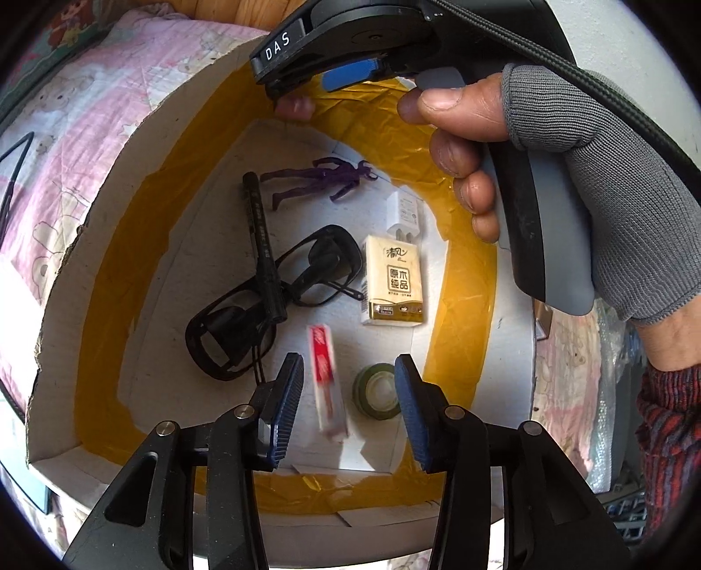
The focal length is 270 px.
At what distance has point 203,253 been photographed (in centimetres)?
18.3

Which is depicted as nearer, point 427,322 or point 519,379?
point 519,379

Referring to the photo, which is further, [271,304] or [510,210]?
[271,304]

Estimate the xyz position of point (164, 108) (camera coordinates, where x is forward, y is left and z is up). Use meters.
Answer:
(0.080, 0.082, 0.082)

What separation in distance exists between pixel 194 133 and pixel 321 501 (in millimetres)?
219

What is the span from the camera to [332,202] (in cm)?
24.7

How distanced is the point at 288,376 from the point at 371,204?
214 millimetres

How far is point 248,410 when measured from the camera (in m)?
0.077

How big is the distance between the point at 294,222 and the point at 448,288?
0.480ft

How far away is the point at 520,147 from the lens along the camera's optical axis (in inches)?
2.52

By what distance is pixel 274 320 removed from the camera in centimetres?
16.3

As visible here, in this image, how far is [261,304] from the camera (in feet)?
0.552

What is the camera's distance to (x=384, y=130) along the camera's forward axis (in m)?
0.228

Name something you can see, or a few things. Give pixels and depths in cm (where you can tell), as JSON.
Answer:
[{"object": "green tape roll", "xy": [378, 390], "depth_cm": 21.0}, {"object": "blurred red-white packet", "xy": [326, 381], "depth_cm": 18.7}, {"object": "white charger", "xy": [405, 215], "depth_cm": 25.6}, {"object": "cardboard box", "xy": [109, 245]}, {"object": "tissue pack", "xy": [394, 280], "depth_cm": 22.0}, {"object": "black pen", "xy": [262, 236], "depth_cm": 17.9}]

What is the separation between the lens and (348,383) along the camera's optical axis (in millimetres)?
205

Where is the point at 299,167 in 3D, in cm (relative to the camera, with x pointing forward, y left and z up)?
(24.0, 4.6, 11.9)

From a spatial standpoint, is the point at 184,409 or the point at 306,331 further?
the point at 306,331

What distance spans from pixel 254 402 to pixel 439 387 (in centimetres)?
6.7
